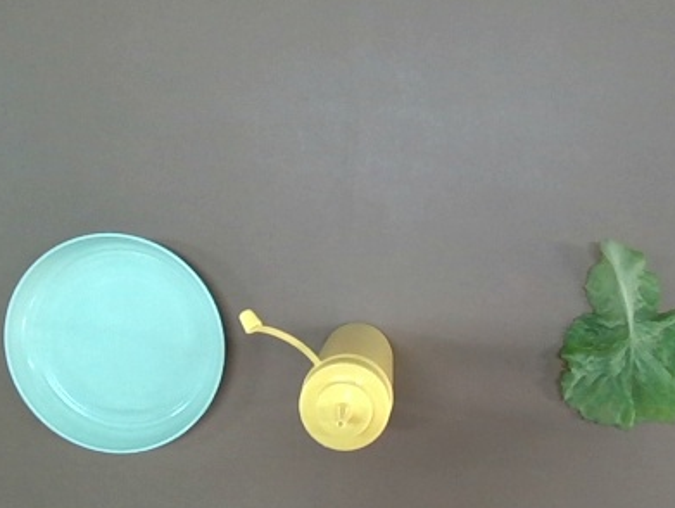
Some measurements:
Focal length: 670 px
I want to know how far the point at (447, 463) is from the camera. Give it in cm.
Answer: 60.3cm
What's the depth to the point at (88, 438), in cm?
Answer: 62.0cm
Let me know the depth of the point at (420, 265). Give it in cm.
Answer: 59.5cm
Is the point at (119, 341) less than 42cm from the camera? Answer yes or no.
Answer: no
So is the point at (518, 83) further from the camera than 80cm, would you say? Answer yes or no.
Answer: no
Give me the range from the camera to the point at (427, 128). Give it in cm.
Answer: 58.8cm
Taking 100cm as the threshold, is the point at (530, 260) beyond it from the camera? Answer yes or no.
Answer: no
